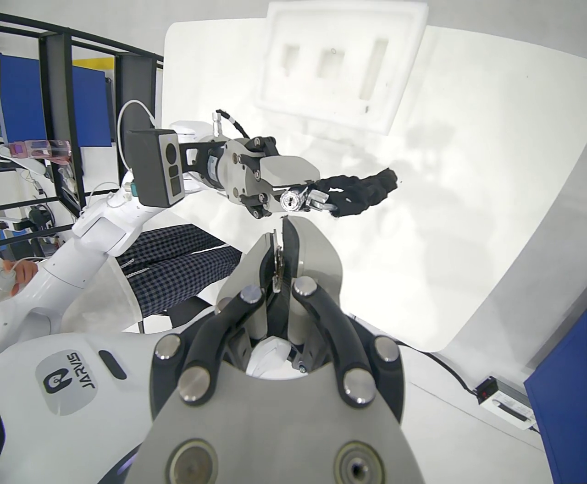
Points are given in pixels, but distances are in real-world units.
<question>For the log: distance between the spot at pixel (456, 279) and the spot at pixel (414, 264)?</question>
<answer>About 8.3 cm</answer>
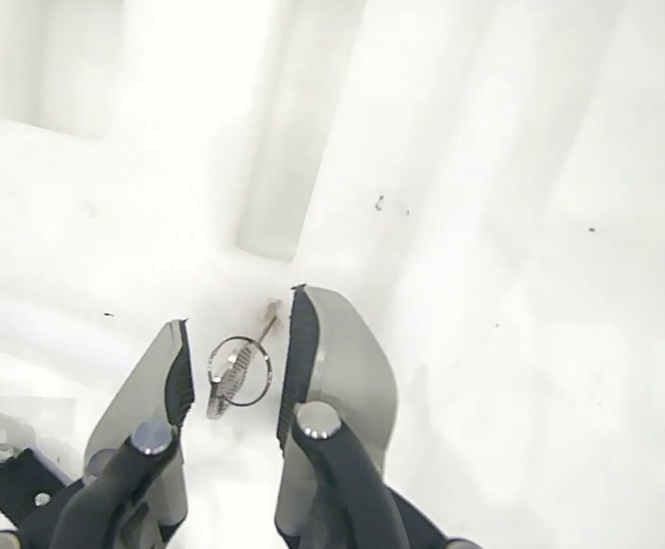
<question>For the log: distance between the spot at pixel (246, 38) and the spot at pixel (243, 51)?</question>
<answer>About 0.4 cm</answer>
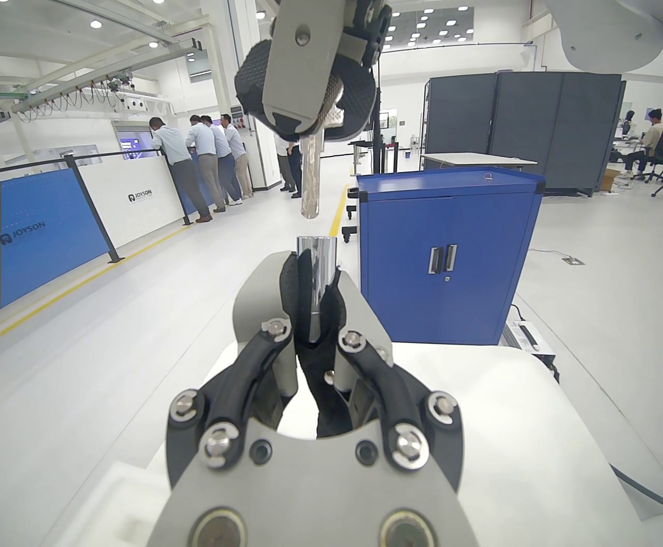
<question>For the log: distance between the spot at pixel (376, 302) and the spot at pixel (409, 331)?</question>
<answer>About 22.4 cm</answer>
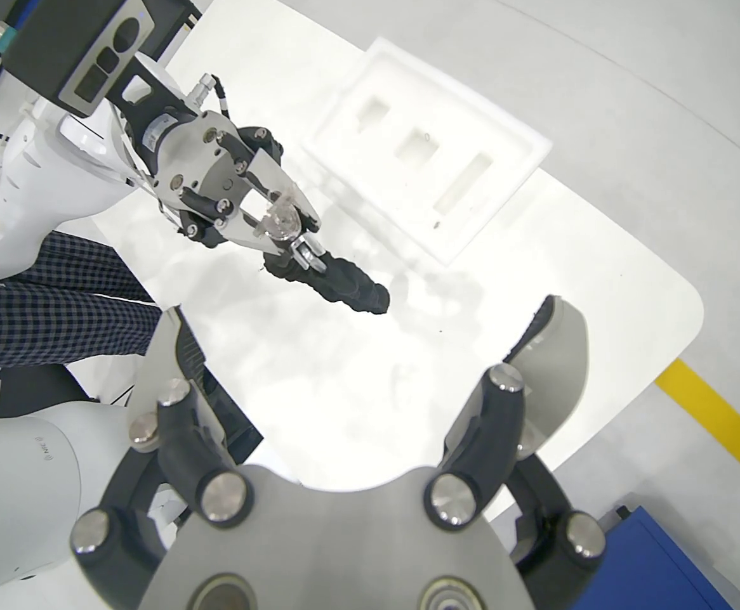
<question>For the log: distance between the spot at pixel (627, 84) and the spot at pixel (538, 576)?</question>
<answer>About 140.4 cm</answer>
